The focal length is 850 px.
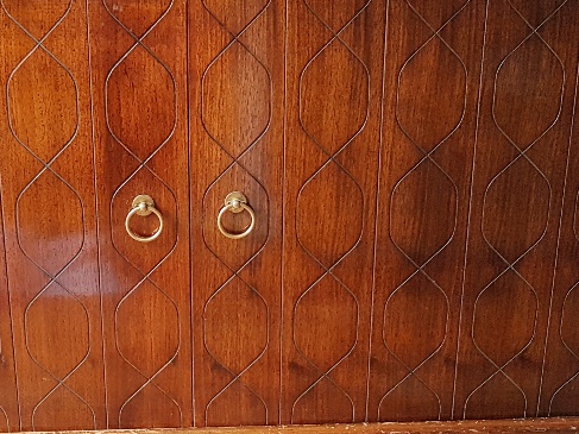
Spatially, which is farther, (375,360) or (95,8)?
(375,360)

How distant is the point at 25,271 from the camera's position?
100 cm

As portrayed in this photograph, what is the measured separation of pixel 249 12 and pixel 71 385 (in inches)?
20.1

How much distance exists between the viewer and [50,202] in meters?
0.98

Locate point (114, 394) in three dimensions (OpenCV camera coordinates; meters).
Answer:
(-0.22, 0.23, 1.07)

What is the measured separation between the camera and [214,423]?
1.10 metres

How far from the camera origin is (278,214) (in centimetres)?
102

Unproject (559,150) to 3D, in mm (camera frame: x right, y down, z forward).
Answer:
(315, -78, 1039)

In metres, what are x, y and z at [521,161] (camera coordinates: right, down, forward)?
(0.27, -0.07, 1.04)

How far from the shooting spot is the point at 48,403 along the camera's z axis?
1.06 metres

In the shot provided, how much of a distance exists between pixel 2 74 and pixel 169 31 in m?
0.19

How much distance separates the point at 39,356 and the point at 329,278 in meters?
0.37

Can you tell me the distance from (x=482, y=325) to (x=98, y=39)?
59 cm

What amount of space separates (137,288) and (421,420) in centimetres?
41

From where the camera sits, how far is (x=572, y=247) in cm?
108

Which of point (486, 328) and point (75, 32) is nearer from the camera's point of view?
point (75, 32)

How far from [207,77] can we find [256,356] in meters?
0.36

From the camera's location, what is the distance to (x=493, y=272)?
108 centimetres

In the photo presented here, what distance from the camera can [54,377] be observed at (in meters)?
1.05

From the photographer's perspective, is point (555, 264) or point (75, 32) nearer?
point (75, 32)

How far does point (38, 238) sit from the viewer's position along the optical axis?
0.99 meters
